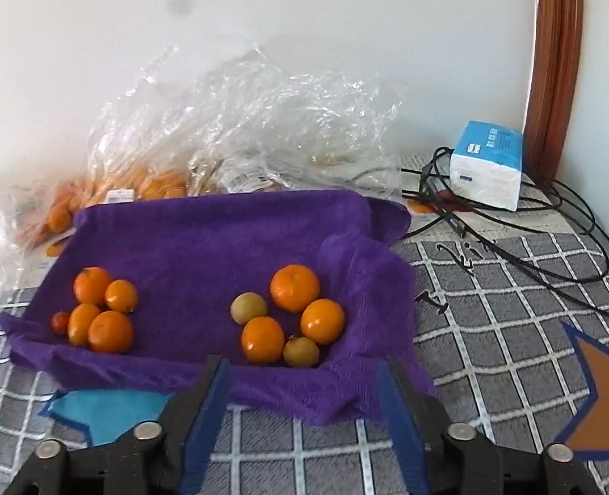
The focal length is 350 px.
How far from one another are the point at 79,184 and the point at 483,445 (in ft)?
1.77

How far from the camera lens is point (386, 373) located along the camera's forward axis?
0.10 m

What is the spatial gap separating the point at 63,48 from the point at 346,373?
1.835ft

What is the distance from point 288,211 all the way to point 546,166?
0.45 meters

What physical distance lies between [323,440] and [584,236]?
0.38 metres

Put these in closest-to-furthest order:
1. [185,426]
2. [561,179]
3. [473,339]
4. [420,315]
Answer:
[185,426] → [473,339] → [420,315] → [561,179]

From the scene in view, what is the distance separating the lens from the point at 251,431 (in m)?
0.21

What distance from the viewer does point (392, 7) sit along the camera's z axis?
0.38 meters

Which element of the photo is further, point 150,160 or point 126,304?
point 150,160

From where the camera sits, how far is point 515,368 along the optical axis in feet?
0.72

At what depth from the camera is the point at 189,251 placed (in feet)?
1.16

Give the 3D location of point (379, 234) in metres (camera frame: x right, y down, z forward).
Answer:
(0.074, -0.013, 0.339)

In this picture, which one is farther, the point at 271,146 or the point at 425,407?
the point at 271,146

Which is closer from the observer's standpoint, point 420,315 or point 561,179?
point 420,315

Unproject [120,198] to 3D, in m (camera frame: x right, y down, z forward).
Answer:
(-0.241, -0.068, 0.411)

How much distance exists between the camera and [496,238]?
337 millimetres

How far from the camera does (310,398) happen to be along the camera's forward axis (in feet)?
0.67

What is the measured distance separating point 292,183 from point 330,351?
0.687ft

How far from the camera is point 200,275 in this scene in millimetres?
326

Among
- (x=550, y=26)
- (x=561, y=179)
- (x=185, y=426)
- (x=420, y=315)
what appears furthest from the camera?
(x=561, y=179)

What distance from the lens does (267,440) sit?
8.18 inches

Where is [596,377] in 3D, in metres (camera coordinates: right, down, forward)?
(0.240, 0.100, 0.196)

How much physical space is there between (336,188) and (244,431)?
273mm
